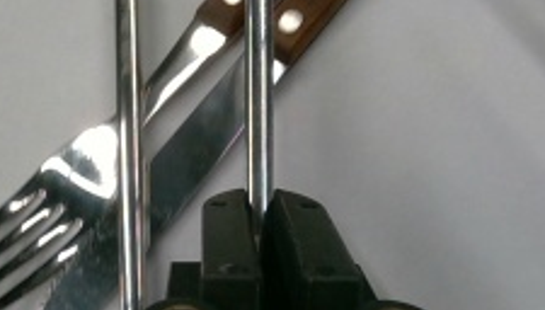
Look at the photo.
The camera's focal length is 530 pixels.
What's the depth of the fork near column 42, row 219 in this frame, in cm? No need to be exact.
13 cm.
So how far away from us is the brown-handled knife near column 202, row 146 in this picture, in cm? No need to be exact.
13 cm.
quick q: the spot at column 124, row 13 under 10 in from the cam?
Yep.
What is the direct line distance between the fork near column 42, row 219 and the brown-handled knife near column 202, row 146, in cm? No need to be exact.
4 cm.
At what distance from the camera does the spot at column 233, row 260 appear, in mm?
77 mm.
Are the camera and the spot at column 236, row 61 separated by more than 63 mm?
Yep.
